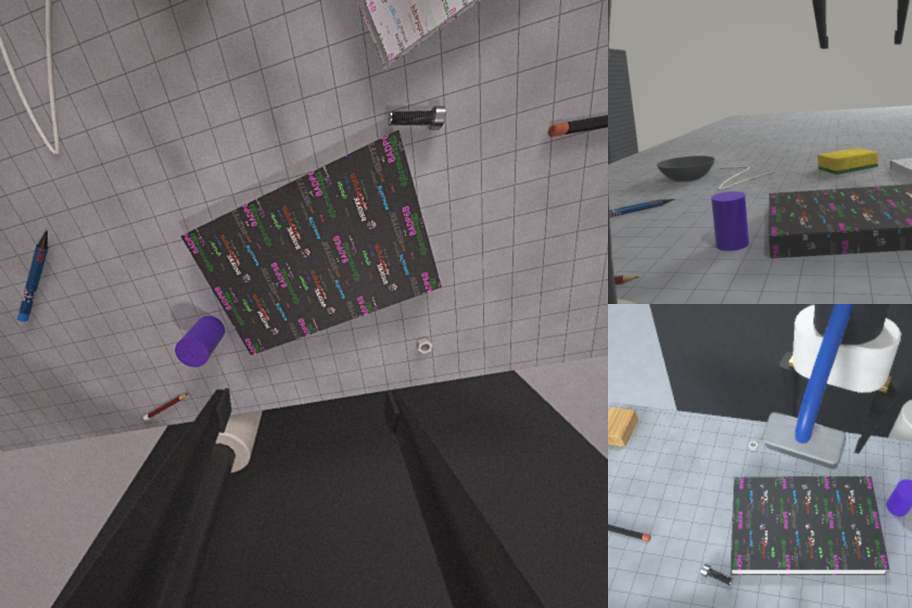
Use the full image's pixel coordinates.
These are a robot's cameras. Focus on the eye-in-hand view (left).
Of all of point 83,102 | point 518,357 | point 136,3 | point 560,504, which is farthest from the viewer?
point 560,504

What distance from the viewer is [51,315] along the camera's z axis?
0.375 m

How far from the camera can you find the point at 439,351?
363mm

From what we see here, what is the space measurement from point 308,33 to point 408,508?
705mm

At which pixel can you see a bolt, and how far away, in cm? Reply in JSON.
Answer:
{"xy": [419, 117], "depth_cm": 25.5}

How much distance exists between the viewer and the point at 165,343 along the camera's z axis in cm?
38.2

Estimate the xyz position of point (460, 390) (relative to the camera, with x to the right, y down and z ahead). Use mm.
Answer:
(416, 231, 746)

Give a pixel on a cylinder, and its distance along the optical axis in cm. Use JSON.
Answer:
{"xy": [200, 341], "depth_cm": 31.0}

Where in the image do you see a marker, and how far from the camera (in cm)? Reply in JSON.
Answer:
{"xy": [33, 278], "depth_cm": 34.5}

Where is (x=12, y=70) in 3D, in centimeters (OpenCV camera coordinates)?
(-28.0, -22.5, 26.8)

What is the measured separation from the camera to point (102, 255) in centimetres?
33.8

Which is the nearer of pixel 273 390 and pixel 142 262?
pixel 142 262

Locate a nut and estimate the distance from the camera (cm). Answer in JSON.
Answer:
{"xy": [423, 349], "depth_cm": 35.9}

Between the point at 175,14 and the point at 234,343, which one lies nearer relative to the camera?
the point at 175,14

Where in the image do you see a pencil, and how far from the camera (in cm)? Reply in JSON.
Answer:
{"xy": [164, 406], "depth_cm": 41.7}

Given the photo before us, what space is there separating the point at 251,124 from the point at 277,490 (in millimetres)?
683

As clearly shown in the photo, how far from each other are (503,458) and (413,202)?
0.579 meters

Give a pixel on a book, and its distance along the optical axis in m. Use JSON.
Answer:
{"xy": [320, 249], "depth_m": 0.295}

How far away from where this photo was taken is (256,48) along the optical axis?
0.253 meters

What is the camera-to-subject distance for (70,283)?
35.6 cm

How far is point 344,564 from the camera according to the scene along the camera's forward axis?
470 mm

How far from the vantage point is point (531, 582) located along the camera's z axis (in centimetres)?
39.8

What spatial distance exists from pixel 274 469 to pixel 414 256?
2.005ft
